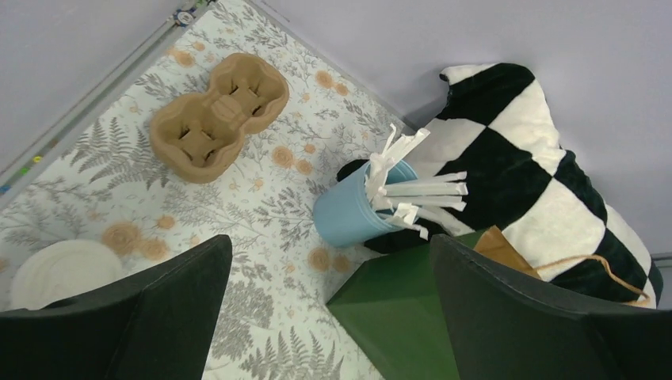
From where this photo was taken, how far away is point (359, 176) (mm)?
~468 mm
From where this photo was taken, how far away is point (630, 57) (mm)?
~523 mm
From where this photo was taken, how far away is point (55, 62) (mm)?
~403 mm
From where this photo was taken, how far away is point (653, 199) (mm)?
~718 mm
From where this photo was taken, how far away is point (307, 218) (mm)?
~565 mm
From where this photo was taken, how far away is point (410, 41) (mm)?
~624 mm
